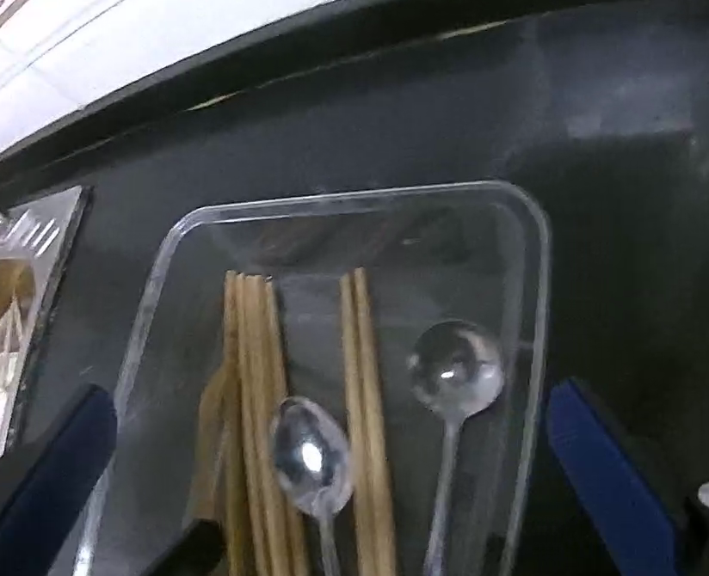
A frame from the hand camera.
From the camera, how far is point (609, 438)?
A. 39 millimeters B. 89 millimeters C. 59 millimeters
B
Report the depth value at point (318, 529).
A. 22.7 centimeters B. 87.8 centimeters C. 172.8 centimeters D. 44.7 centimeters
A
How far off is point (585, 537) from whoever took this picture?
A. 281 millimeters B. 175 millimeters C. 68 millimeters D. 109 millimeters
B
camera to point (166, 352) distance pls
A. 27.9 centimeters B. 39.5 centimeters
A
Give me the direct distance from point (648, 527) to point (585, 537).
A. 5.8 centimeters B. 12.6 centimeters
B
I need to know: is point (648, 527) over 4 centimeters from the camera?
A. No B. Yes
B
